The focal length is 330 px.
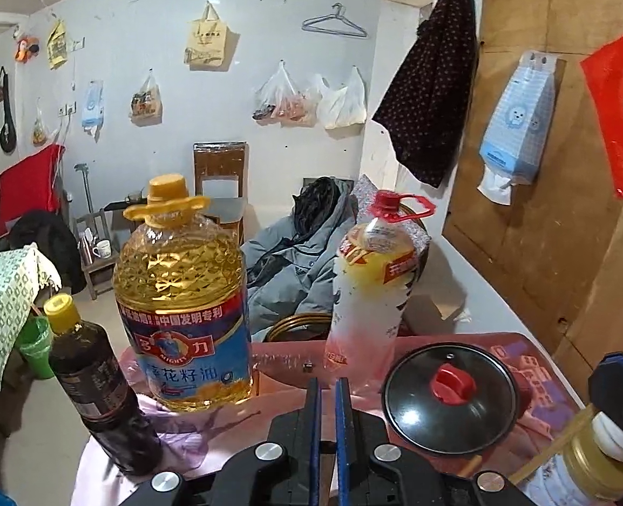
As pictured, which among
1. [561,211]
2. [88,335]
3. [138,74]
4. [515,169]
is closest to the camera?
[88,335]

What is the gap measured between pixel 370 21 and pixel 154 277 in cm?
230.7

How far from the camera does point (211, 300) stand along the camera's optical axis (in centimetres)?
34.1

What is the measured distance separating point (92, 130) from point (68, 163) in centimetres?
32.8

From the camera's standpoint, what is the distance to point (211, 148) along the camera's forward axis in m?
2.156

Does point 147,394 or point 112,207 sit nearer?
point 147,394

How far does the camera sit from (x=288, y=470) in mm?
70

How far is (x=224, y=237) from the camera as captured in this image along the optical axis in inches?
14.60

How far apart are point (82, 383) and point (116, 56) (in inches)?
95.27

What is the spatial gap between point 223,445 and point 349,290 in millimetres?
273

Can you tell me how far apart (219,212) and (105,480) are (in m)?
1.919

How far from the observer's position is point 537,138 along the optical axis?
0.629 metres

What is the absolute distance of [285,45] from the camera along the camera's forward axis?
190.6cm

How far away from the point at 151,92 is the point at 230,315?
2198mm

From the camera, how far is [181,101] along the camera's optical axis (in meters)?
1.983

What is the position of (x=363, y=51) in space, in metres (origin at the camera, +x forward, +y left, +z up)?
(1.964, -0.329, 1.403)

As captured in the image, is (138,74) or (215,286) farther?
(138,74)

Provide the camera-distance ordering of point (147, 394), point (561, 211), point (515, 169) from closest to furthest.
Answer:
point (147, 394)
point (561, 211)
point (515, 169)

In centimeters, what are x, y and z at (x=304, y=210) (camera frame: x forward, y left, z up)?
(115.6, 2.4, 14.8)

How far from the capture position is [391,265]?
1.196 feet

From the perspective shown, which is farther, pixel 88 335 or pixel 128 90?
pixel 128 90

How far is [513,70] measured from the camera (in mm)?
709

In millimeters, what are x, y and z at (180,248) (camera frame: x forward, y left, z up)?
(332, 138, 8)
